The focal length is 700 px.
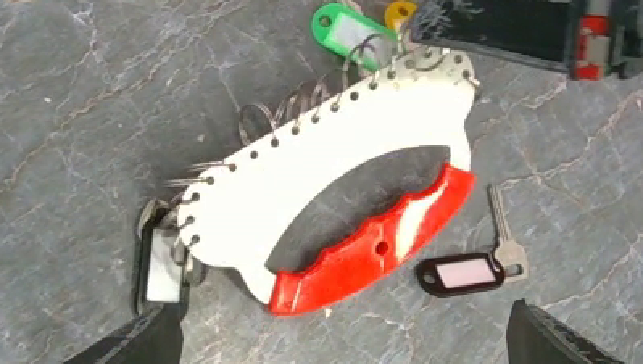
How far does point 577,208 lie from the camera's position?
1.302 feet

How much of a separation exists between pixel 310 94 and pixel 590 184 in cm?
18.2

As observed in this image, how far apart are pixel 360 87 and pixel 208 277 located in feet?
0.345

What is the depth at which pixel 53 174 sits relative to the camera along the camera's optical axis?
0.924 ft

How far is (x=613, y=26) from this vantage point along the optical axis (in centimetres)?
21.3

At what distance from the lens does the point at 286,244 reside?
316 millimetres

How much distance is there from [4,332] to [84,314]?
0.096 ft

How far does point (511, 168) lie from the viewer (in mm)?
381

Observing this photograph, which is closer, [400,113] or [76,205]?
[76,205]

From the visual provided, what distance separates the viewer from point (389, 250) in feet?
1.054

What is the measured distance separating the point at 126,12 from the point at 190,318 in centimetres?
13.4

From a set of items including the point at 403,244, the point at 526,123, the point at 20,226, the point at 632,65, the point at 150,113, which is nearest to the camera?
the point at 632,65

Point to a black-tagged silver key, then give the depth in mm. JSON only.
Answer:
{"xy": [456, 274], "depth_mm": 342}

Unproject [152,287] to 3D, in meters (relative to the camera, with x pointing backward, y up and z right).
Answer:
(-0.284, -0.043, -0.069)

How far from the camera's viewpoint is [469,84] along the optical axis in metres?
0.326

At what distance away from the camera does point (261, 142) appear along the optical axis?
0.294 m

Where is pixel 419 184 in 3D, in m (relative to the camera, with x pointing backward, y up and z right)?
(-0.353, -0.002, 0.050)

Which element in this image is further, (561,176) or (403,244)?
(561,176)
